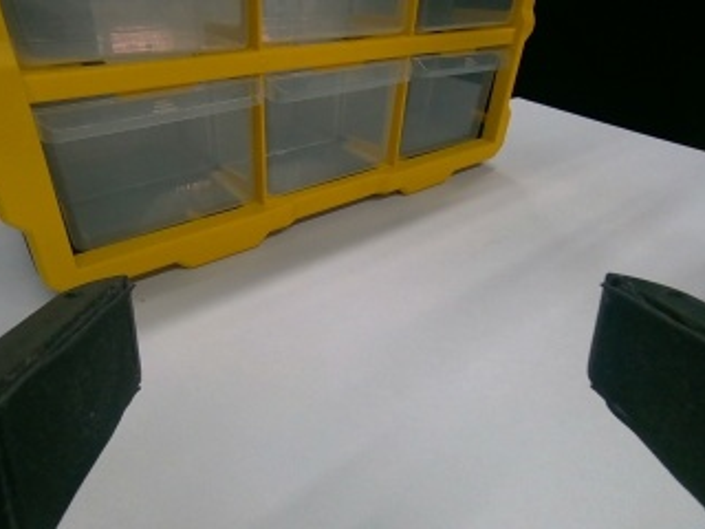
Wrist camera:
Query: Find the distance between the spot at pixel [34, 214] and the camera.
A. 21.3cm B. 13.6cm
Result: A
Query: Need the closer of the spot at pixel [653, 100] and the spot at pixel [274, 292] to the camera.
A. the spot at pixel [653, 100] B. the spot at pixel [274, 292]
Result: B
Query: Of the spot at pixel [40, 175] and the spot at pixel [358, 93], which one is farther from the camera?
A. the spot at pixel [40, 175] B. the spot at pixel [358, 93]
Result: B
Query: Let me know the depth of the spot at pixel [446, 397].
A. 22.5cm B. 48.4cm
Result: A
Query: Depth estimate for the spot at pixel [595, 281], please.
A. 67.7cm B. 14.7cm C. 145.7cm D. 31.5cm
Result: D
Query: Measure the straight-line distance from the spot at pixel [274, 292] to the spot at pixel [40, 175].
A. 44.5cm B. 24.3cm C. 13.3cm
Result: C
